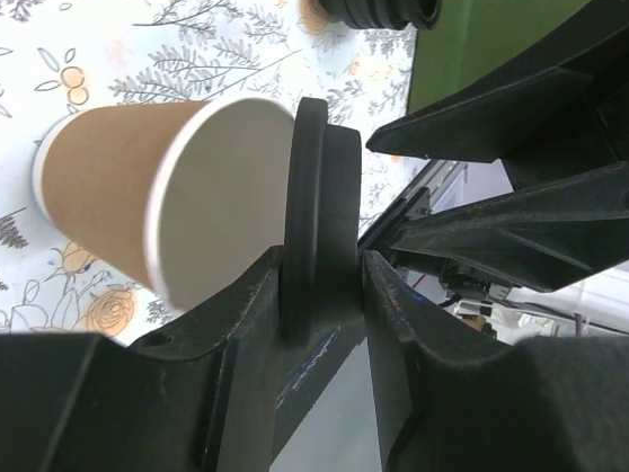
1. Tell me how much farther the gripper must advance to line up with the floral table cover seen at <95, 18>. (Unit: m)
0.105 metres
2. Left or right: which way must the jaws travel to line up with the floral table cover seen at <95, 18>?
left
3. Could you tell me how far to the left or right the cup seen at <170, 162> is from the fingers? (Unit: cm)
left: 4.5 centimetres
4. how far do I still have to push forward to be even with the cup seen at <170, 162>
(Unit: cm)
1.1 centimetres
